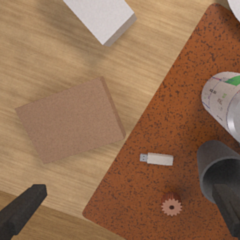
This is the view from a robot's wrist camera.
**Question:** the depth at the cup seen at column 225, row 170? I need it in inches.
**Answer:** 11.9

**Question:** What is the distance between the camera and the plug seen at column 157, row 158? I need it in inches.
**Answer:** 12.8

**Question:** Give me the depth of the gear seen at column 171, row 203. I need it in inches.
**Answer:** 13.0

